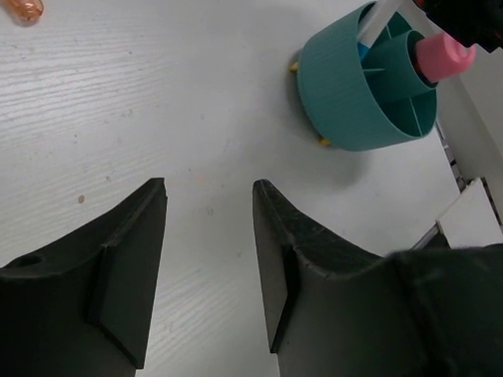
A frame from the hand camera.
the pink eraser seen at (443,58) L-R distance from jaws (cm; count right as positive): 20.3
the teal cup seen at (372,103) L-R distance from jaws (cm; use signs: + is right): 14.3
end effector to the teal cup seen at (372,103) axial (cm): 17.0
